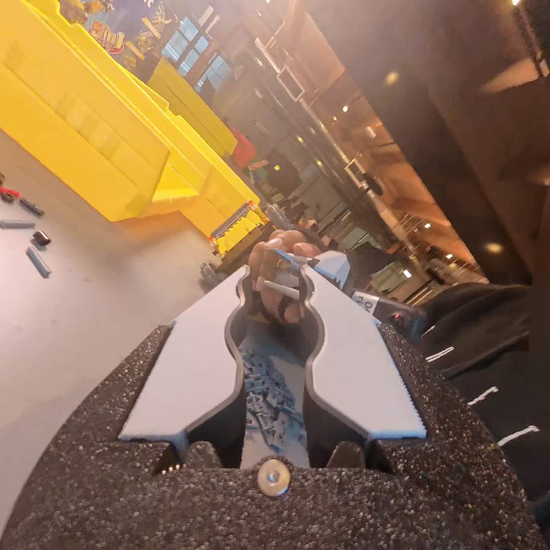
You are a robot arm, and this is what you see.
What is the distance between the camera and the spot at pixel [18, 227], in centimeters? Leave out the unit. 21
The table near [53, 326] further away than the spot at pixel [378, 307]? (yes/no) No.
I want to know how far the spot at pixel [314, 525] is from the table near [53, 326]. In centimeters, please. Leave out the unit. 19
Need depth of the spot at pixel [509, 13] from the camera. In centimeters, please. Leave out the unit. 263
Depth reading at the spot at pixel [421, 102], in centimeters? Leave out the unit. 356
